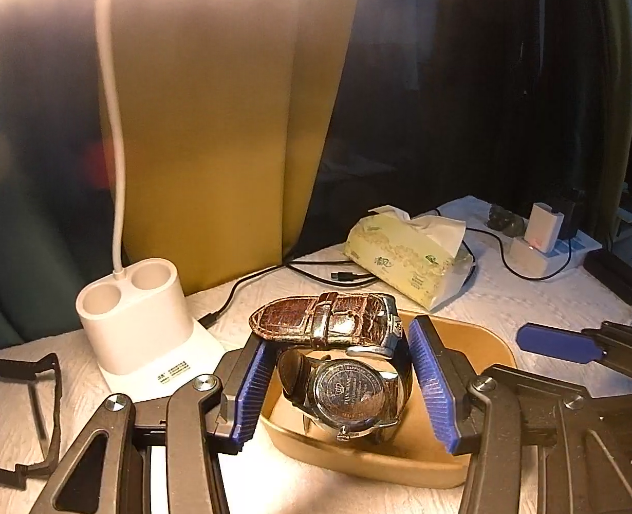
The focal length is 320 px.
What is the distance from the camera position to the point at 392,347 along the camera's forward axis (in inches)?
3.74

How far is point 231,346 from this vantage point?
0.261 metres

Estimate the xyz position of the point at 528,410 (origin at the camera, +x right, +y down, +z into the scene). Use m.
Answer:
(0.056, 0.043, 0.064)

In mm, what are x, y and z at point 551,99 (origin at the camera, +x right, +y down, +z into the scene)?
(696, -466, 662)

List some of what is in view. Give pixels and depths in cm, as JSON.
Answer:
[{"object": "tan tray", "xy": [481, 345], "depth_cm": 20.1}, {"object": "brown leather strap", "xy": [347, 323], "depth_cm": 9.8}]

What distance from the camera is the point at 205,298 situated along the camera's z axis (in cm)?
31.3

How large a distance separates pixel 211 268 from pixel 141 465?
0.264m

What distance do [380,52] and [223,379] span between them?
476mm

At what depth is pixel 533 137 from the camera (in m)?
0.763

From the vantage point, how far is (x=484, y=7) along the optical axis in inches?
22.53

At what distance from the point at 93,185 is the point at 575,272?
595mm

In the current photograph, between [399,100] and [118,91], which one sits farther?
[399,100]

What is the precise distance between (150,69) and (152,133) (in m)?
0.052

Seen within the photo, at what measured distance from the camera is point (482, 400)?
0.067 m

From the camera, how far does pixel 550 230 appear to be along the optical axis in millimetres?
331

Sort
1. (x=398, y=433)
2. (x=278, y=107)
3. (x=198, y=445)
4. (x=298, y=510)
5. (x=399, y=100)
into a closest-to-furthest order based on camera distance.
(x=198, y=445)
(x=298, y=510)
(x=398, y=433)
(x=278, y=107)
(x=399, y=100)

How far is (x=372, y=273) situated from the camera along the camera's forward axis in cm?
33.2

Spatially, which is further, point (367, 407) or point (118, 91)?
point (118, 91)
